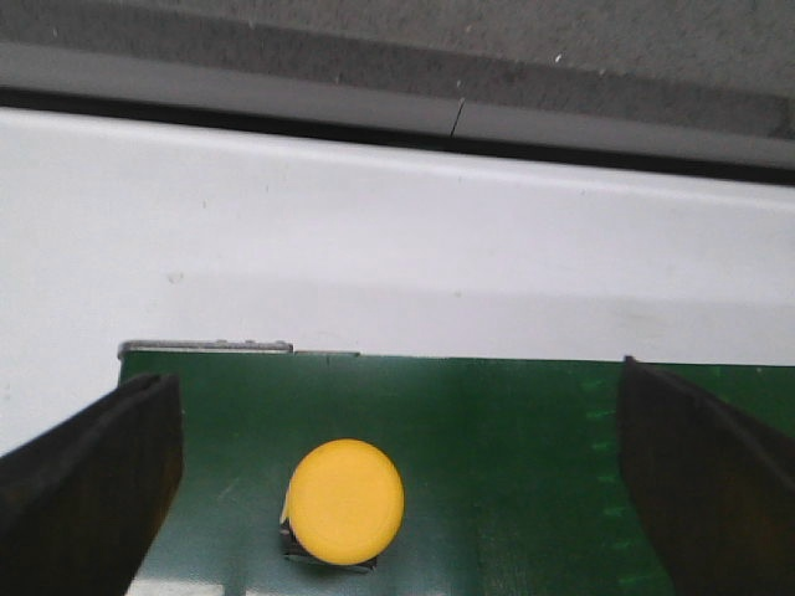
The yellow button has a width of 1.6 inches.
